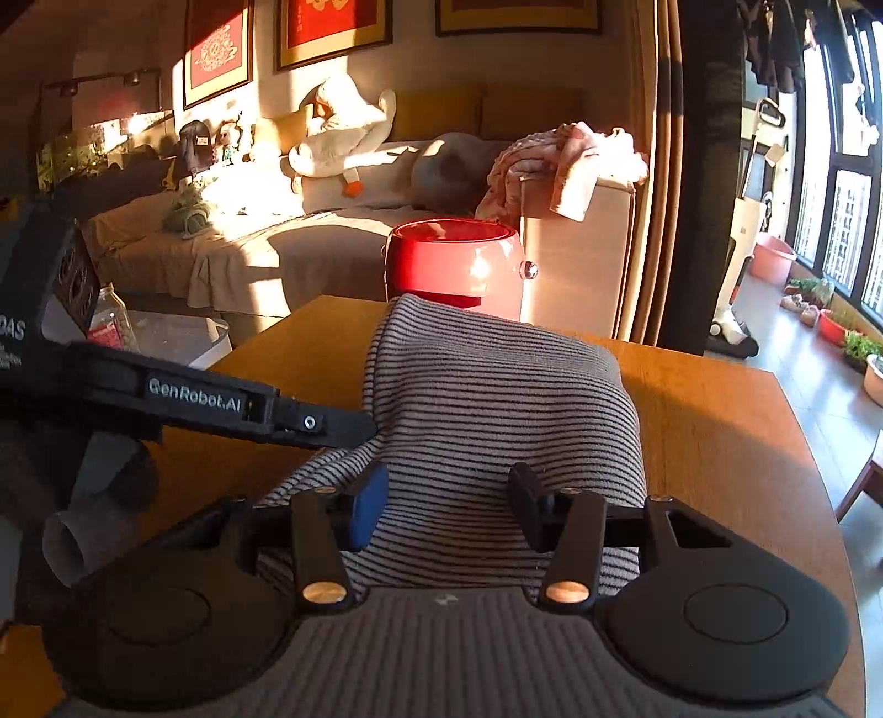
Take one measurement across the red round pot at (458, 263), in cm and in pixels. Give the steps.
Actual span ≈ 26.0 cm
Edge pixels: (383, 250), (533, 276)
Apparent span = sqrt((533 - 383)^2 + (276 - 250)^2) = 152 px
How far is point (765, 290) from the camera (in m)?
2.29
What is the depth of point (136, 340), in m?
0.67
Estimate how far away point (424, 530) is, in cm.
13.3
